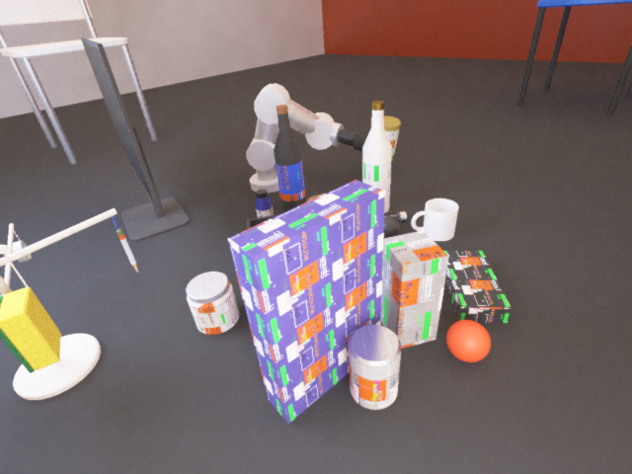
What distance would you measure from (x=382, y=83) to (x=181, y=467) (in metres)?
2.65

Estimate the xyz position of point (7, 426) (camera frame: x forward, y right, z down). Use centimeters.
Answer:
(55.7, -48.4, 29.7)

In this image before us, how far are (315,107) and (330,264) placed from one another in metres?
1.90

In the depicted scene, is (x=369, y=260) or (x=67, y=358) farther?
(x=67, y=358)

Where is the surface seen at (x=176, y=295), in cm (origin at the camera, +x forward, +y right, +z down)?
(78.8, -31.0, 13.0)

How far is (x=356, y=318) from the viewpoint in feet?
1.77

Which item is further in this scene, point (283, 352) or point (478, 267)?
point (478, 267)

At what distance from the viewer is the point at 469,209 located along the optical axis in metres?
1.00

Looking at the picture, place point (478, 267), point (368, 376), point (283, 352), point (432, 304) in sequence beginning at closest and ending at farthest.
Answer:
point (283, 352) → point (368, 376) → point (432, 304) → point (478, 267)

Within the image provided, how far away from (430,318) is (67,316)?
2.430 feet

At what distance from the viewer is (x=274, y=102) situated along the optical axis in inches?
40.81

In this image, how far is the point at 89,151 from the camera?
1743 mm

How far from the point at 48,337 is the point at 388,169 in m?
0.80

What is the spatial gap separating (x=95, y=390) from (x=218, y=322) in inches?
8.84

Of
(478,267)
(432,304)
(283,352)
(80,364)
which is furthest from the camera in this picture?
(478,267)

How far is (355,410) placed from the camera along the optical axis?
0.54 meters

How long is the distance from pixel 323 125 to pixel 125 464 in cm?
99.0

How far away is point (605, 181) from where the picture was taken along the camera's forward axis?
108.4 cm

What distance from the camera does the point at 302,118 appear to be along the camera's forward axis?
1.12 metres

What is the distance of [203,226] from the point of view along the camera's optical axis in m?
1.04

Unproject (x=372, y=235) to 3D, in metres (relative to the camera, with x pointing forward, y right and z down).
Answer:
(0.485, 0.078, -0.002)

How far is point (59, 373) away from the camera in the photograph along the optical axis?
2.023 ft

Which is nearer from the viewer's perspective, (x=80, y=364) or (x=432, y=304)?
(x=432, y=304)
